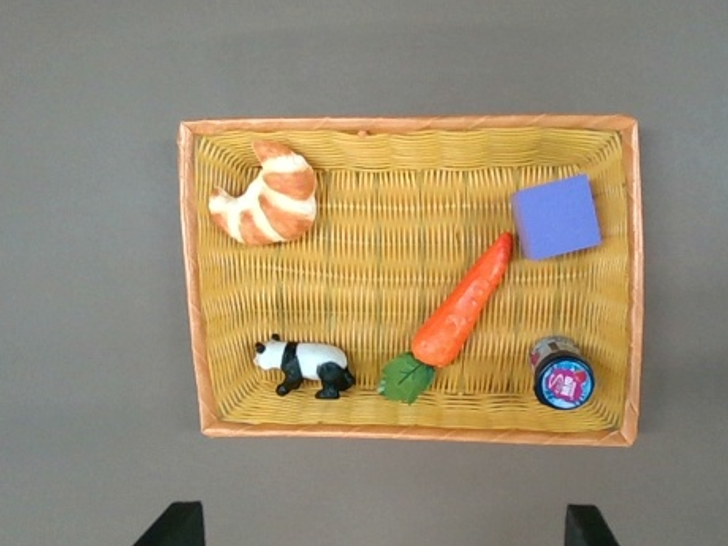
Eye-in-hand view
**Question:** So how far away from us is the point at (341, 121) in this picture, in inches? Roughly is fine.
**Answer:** It's 21in away.

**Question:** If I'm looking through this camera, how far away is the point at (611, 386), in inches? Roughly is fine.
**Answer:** It's roughly 21in from the lens.

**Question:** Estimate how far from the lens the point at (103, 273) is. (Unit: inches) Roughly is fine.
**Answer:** Around 25in.

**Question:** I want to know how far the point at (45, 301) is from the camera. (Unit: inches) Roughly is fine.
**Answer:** The depth is 26in.

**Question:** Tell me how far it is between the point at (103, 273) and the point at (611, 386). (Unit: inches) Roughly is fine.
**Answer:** approx 20in

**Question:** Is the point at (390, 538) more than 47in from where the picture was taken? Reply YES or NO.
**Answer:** NO

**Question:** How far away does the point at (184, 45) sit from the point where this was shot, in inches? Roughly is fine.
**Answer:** Roughly 24in from the viewpoint.

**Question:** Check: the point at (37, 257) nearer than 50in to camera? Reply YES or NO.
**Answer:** YES

